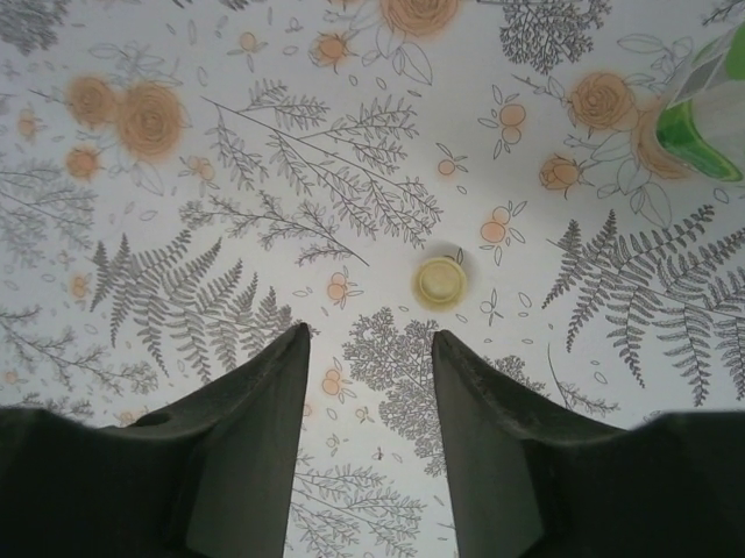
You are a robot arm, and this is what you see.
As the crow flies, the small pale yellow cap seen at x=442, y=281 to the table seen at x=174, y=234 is 6.6 inches.
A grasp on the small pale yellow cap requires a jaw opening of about 1.1 inches.
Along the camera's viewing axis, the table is 11.2 inches out.
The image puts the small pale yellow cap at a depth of 10.1 inches.
